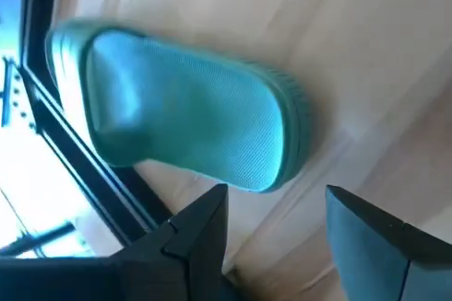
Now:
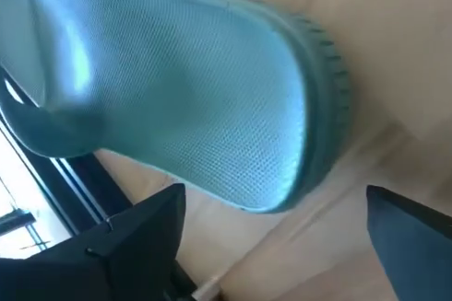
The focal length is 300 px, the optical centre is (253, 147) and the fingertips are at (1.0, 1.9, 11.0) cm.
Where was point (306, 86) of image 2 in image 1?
[284, 115]
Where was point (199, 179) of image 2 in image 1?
[218, 174]
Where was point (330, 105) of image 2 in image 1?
[299, 122]
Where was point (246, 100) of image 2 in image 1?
[247, 122]
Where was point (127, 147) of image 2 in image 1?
[168, 157]
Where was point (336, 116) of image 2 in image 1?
[303, 129]
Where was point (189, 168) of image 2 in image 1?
[211, 168]
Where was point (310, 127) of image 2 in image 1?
[286, 136]
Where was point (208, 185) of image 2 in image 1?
[227, 179]
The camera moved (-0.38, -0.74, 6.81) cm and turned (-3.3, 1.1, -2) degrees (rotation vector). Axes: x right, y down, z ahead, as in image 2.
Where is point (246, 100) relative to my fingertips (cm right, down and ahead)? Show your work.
Same point in image 1: (247, 122)
Lens distortion: small
With the camera's turn undone = (247, 122) rotated by (3.3, -1.1, 2) degrees = (242, 104)
Disparity in x = 242 − 246 = -4 px, too small to triangulate
Depth ≈ 11.3 cm
Right of the camera = (x − centre x) × depth ÷ focal length = (246 − 253) × 11.3 ÷ 300 = -0.3 cm
Down from the camera = (y − centre y) × depth ÷ focal length = (100 − 147) × 11.3 ÷ 300 = -1.8 cm
Offset = (right, down, depth) − fingertips = (-0.3, -1.8, 11.3) − (1.0, 1.9, 11.0) = (-1.3, -3.7, 0.3) cm
Between the fingers? no
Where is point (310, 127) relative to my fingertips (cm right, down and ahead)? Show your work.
Same point in image 1: (286, 136)
Lens distortion: small
With the camera's turn undone = (286, 136) rotated by (3.3, -1.1, 2) degrees = (281, 120)
Disparity in x = 281 − 310 = -29 px
Pixels from centre = 281 − 253 = 28 px
Depth = (focal length × move right − pixels from centre × move ahead) ÷ disparity = (300 × (-0.38) − 28 × 6.81) ÷ (-29) = (-114 − 190.68) ÷ (-29) = -304.68 ÷ (-29) = 10.5 cm
Right of the camera = (x − centre x) × depth ÷ focal length = (310 − 253) × 10.5 ÷ 300 = 2.0 cm
Down from the camera = (y − centre y) × depth ÷ focal length = (127 − 147) × 10.5 ÷ 300 = -0.7 cm
Offset = (right, down, depth) − fingertips = (2.0, -0.7, 10.5) − (1.0, 1.9, 11.0) = (1.0, -2.6, -0.5) cm
Between the fingers? no
